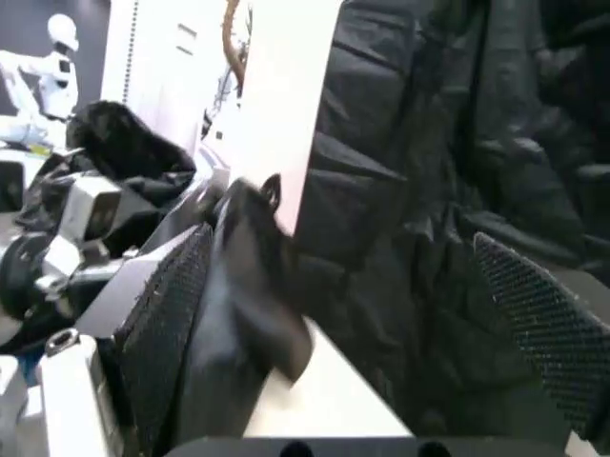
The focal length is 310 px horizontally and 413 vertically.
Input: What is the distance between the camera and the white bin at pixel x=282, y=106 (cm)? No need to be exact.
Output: 63 centimeters
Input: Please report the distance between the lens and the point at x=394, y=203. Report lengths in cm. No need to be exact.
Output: 38 centimeters
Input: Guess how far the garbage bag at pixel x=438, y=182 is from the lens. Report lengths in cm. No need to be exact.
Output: 36 centimeters
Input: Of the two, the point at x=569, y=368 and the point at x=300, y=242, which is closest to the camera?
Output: the point at x=569, y=368
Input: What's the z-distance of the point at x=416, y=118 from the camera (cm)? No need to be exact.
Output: 36 centimeters
